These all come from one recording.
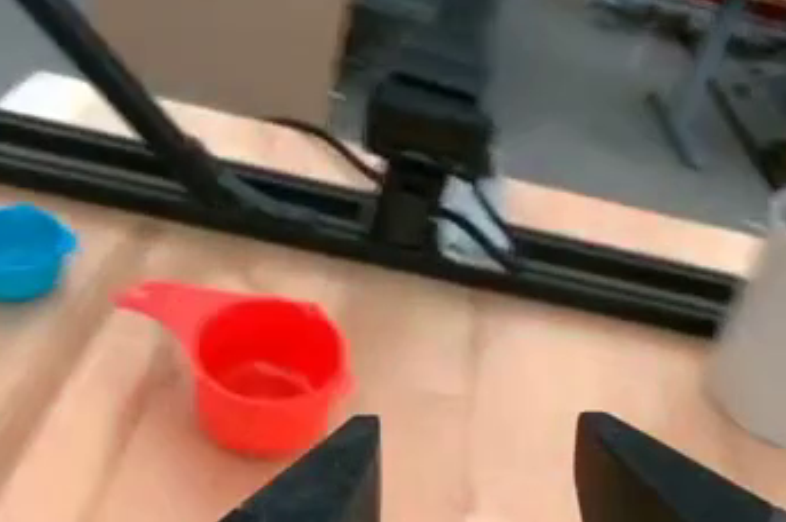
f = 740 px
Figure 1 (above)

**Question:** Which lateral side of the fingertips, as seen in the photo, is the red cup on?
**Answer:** left

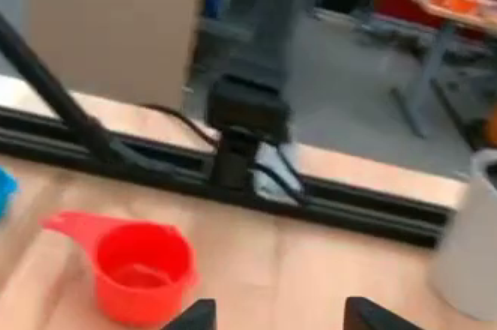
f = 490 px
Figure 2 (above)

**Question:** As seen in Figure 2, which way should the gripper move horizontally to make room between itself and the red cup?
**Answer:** right

